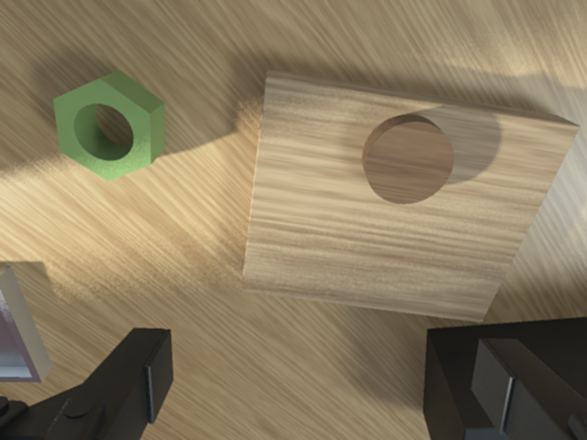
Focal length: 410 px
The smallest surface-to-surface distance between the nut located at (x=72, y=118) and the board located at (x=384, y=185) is 1.8 inches.
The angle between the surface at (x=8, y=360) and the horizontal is 0°.
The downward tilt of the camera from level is 61°.
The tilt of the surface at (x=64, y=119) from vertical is 90°.
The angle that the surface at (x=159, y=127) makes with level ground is 90°.
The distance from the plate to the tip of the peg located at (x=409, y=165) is 0.5 inches.
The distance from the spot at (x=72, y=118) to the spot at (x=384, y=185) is 5.2 inches.
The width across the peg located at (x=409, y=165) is 1.4 inches.
